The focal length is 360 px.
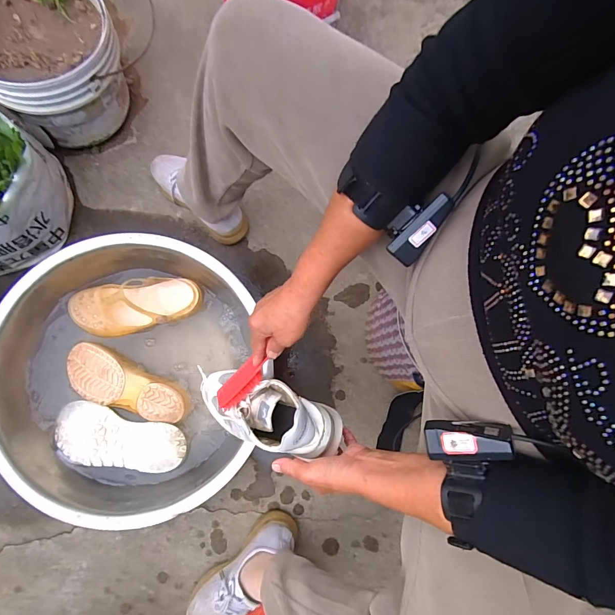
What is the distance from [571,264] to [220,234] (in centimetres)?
63.3

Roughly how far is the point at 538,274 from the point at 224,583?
65.1 cm

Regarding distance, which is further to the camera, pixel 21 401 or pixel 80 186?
pixel 80 186

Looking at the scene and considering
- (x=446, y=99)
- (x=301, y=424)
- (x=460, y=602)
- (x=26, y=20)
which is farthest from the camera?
(x=26, y=20)

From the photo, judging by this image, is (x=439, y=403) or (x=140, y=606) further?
(x=140, y=606)

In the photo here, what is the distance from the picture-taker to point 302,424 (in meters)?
0.44

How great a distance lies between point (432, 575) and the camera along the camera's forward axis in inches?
13.70

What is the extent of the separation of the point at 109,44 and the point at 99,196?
0.883 feet

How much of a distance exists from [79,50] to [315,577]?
0.96 meters

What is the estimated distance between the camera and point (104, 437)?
23.05 inches

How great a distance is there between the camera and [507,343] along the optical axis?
284mm

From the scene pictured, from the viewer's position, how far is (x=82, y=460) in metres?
0.57

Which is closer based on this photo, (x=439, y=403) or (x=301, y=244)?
(x=439, y=403)

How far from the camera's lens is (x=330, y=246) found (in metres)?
0.37

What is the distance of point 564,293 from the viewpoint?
0.698 feet

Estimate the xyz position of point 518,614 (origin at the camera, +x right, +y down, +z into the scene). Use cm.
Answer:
(18.1, 26.7, 30.9)

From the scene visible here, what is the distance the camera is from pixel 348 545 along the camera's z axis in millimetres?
673

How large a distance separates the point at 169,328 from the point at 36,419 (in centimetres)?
27.9

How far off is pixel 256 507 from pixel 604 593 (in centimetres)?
54.7

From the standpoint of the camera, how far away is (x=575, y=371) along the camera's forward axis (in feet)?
0.70

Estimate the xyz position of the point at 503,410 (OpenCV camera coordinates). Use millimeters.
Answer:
(170, 92, 327)

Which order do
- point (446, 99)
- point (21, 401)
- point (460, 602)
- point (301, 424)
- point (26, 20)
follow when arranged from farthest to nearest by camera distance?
point (26, 20) > point (21, 401) > point (301, 424) > point (460, 602) > point (446, 99)

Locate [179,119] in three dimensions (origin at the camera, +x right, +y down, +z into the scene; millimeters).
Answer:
(-295, -419, 832)
